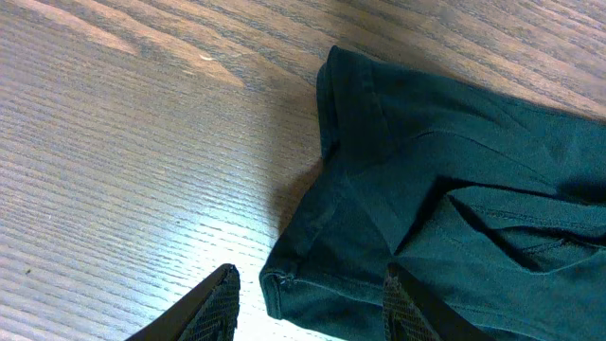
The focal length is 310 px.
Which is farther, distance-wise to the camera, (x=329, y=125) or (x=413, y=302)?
(x=329, y=125)

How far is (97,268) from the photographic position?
16.8 centimetres

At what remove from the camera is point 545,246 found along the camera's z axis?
0.169 m

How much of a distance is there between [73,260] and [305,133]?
146 mm

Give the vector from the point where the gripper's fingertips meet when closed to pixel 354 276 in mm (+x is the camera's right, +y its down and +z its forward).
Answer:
(27, 23, 71)

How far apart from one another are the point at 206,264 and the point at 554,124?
0.213 metres

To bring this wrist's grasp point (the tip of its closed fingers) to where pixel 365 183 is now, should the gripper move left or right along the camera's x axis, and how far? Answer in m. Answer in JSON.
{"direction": "right", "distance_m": 0.033}

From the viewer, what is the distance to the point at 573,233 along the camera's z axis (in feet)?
0.562

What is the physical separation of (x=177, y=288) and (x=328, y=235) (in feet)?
0.294

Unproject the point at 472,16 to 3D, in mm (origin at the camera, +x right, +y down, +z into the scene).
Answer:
(94, -87, 172)

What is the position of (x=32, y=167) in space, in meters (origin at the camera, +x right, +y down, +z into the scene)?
(-0.147, -0.002, 0.164)

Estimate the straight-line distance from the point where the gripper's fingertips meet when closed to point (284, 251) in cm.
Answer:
7.0

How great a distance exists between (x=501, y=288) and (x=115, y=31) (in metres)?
0.255

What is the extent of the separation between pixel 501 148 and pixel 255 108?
138 mm

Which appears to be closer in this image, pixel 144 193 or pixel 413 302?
pixel 413 302

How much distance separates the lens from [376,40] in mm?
170

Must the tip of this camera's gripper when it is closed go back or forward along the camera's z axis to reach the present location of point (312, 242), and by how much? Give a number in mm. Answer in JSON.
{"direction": "forward", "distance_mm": 71}

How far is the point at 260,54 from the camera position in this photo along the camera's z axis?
16.7cm

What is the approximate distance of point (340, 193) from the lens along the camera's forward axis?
16.6 centimetres

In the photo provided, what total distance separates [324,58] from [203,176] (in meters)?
0.093

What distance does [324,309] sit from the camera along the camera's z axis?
6.61 inches

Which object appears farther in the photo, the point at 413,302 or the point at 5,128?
the point at 5,128

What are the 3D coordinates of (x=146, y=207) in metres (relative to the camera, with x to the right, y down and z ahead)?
(-0.088, 0.020, 0.168)

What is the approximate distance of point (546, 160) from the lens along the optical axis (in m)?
0.172

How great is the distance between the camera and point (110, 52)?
163 mm
